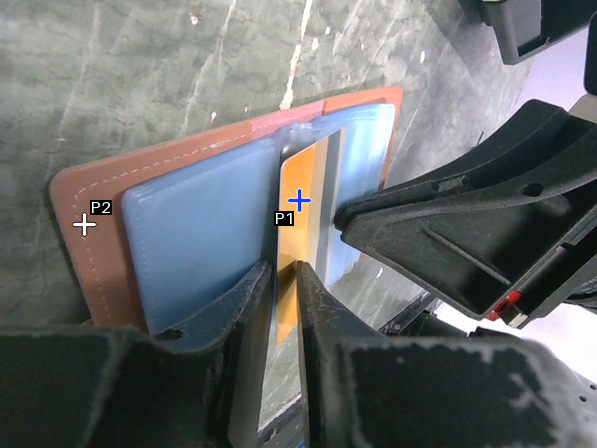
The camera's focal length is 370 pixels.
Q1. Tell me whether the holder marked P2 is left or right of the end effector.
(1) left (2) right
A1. 1

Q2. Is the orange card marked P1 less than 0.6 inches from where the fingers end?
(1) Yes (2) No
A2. 2

